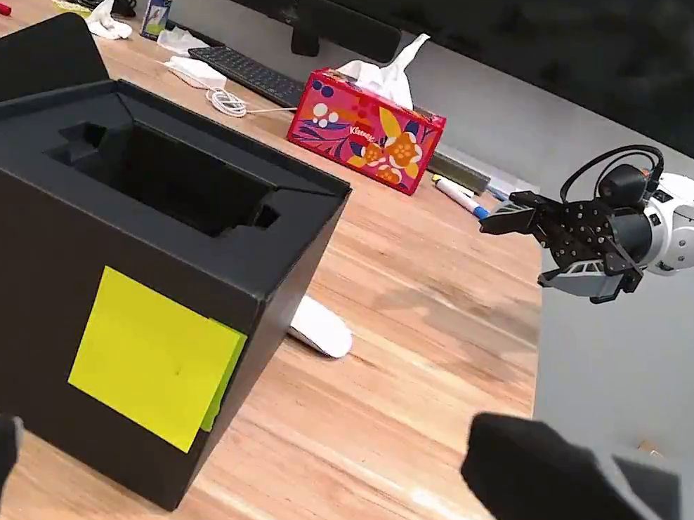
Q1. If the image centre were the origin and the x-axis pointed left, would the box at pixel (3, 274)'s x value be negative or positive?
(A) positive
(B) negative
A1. A

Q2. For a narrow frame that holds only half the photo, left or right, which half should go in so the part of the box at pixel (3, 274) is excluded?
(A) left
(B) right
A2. B

